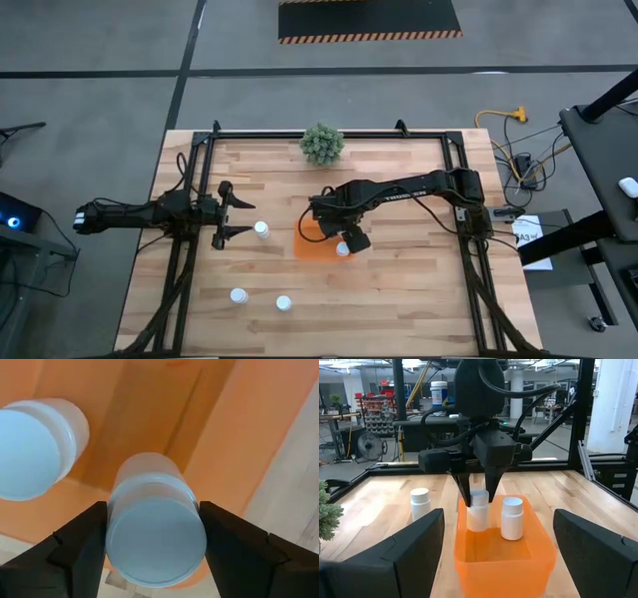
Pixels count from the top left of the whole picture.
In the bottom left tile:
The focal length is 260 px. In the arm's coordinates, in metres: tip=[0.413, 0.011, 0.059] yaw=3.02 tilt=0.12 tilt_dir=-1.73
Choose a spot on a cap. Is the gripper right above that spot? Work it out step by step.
Cap: pixel (155, 492)
Where the gripper would land: (159, 516)
Gap right in the image ≈ -0.003 m
Gap up in the image ≈ 0.013 m
Image right, in the arm's axes = (cos(yaw), sin(yaw)) = (cos(3.02), sin(3.02)) = (-0.993, 0.121)
Image up, in the arm's axes = (-sin(yaw), cos(yaw)) = (-0.121, -0.993)
Move = gap right * image right + gap up * image up = -0.003 * (-0.993, 0.121) + 0.013 * (-0.121, -0.993) = (0.001, -0.013) m
Target = tip + move = (0.413, 0.011) + (0.001, -0.013) = (0.414, -0.002) m
Length of the move = sqrt(0.001^2 + (-0.013)^2) = 0.013 m
Lined up (within 0.02 m)? 0.013 < 0.02, so yes
